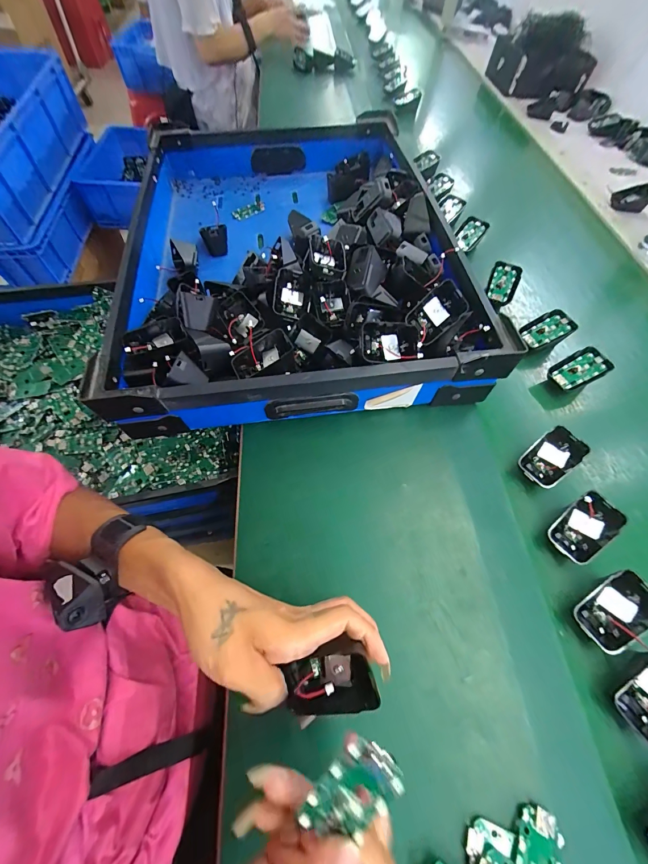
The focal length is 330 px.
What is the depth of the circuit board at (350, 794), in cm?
16.6
